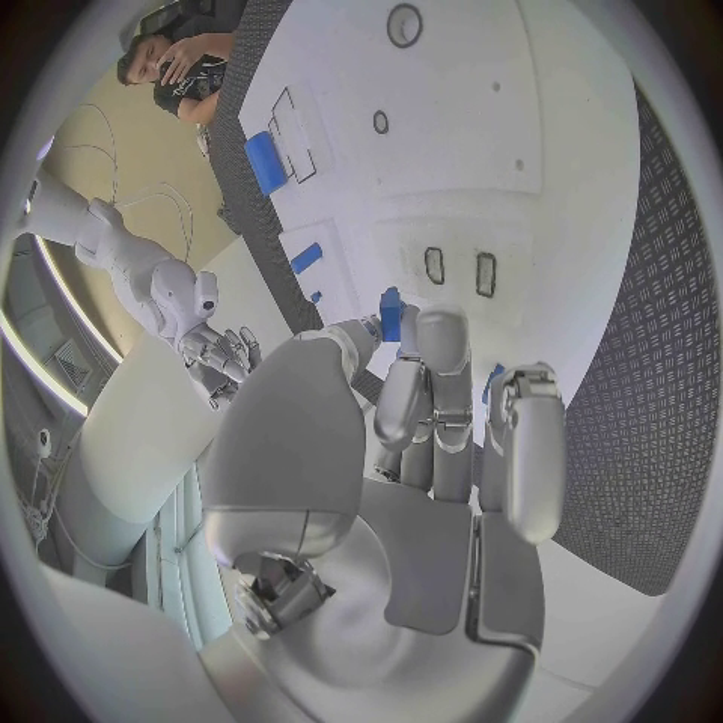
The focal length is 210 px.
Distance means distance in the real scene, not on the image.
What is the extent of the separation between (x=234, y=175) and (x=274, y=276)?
0.747 feet

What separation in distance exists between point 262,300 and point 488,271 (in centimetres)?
150.9

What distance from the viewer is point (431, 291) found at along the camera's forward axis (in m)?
0.150

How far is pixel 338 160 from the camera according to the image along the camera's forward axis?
136mm

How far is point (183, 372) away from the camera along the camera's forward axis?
982 mm

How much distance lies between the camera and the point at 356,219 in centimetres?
16.5

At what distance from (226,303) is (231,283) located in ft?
0.363

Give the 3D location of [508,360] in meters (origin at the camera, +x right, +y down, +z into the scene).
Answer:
(0.109, -0.003, 0.133)

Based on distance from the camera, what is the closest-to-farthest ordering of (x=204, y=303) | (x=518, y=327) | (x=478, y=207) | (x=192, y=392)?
(x=478, y=207)
(x=518, y=327)
(x=204, y=303)
(x=192, y=392)

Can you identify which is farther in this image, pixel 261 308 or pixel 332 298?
pixel 261 308

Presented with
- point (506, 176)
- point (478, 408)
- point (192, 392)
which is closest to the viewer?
point (506, 176)

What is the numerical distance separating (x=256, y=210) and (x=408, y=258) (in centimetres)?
35.3

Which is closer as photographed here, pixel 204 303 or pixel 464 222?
pixel 464 222

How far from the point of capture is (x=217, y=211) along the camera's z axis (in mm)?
1867

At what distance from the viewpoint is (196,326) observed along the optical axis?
0.251m

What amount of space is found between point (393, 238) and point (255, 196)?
1.044 ft

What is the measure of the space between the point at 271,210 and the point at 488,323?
1.104 ft

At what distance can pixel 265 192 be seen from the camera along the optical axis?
0.190 meters

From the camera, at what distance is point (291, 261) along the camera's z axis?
20.4 cm

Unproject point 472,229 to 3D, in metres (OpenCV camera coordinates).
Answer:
(0.061, -0.062, 0.097)

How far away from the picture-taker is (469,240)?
102mm

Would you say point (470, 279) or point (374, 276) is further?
point (374, 276)

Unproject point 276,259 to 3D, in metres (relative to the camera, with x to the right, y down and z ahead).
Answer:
(-0.197, -0.187, 0.400)
